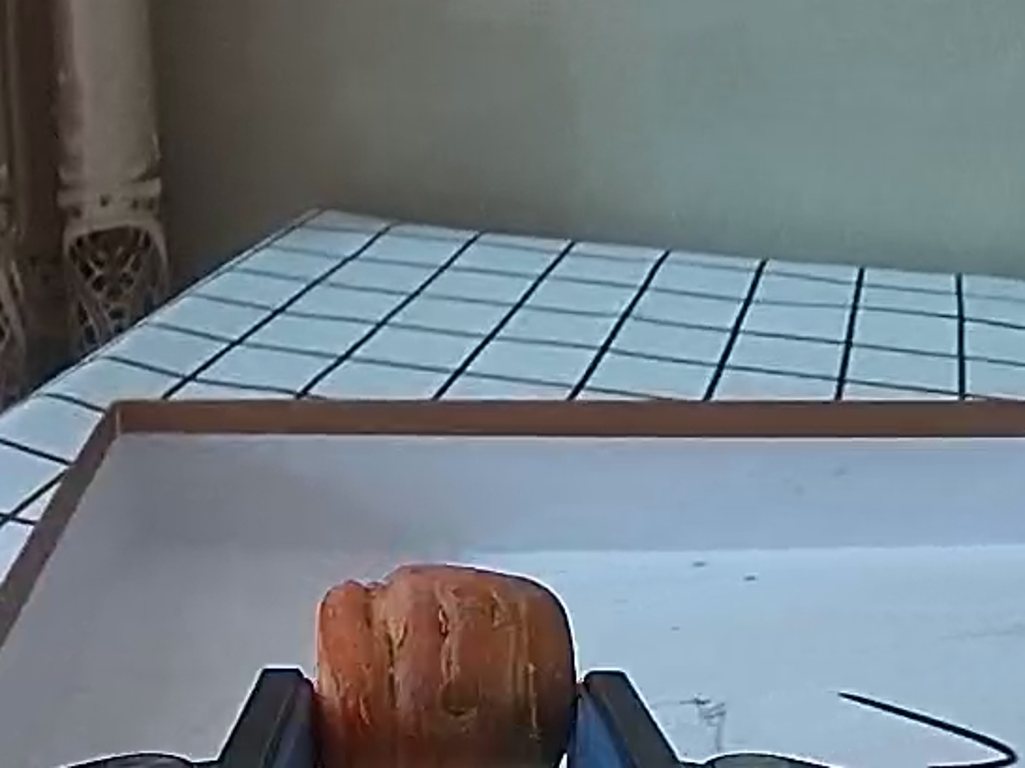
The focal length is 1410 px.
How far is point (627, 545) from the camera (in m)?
0.403
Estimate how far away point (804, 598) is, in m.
0.377
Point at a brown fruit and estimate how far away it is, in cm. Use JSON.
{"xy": [442, 676], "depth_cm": 14.3}
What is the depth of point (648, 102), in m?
0.703
